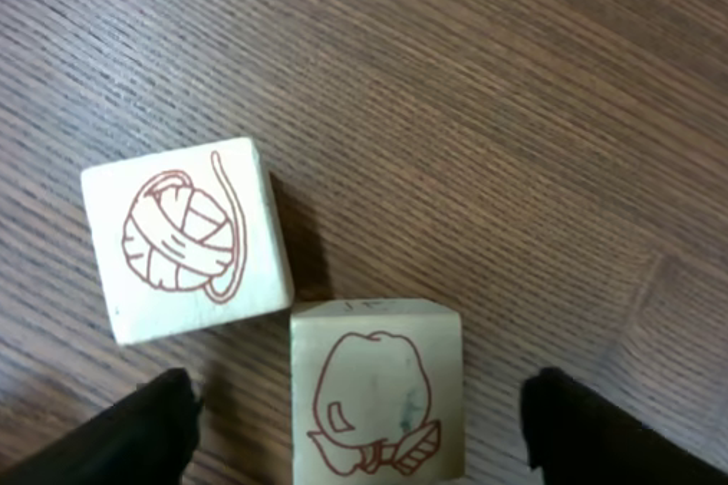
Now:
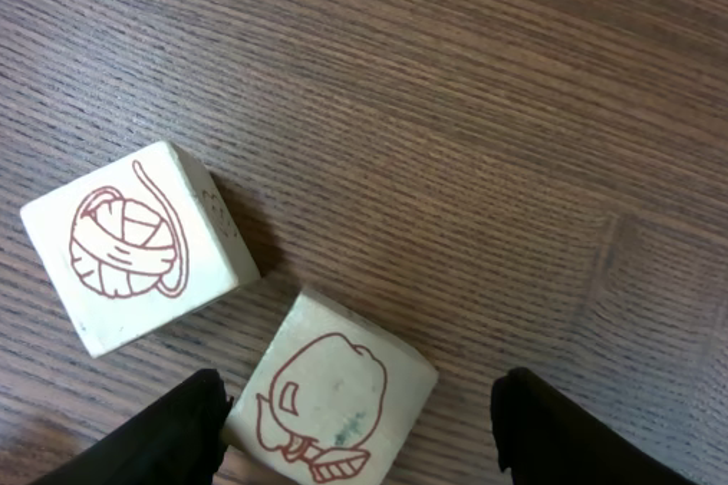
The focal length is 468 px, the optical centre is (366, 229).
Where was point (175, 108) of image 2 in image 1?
[237, 77]
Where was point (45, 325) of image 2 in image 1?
[68, 281]
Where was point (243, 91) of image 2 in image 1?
[309, 71]
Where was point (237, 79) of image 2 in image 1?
[305, 58]
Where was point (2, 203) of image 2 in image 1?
[41, 147]
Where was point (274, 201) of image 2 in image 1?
[326, 189]
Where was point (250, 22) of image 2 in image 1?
[326, 2]
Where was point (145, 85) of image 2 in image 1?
[209, 49]
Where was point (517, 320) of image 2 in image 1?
[550, 346]
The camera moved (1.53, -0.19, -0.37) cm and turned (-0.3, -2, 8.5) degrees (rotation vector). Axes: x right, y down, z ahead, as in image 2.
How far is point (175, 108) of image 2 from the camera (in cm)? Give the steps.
Match in image 1: (237, 77)
Lens distortion: small
With the camera's turn undone = (237, 77) rotated by (0.3, 2, -8.5) degrees = (233, 95)
Shift in x = 233 − 175 = 58 px
Pixels from centre = 233 − 366 = -133 px
Depth = (focal length × move right − pixels from centre × move ahead) ÷ shift = (468 × 1.53 − (-133) × (-0.37)) ÷ 58 = (716.04 − 49.21) ÷ 58 = 666.83 ÷ 58 = 11.5 cm
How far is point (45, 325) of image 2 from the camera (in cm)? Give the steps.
Match in image 1: (68, 281)
Lens distortion: small
With the camera's turn undone = (68, 281) rotated by (0.3, 2, -8.5) degrees = (101, 319)
Shift in x = 101 − 45 = 56 px
Pixels from centre = 101 − 366 = -265 px
Depth = (focal length × move right − pixels from centre × move ahead) ÷ shift = (468 × 1.53 − (-265) × (-0.37)) ÷ 56 = (716.04 − 98.05) ÷ 56 = 617.99 ÷ 56 = 11.0 cm
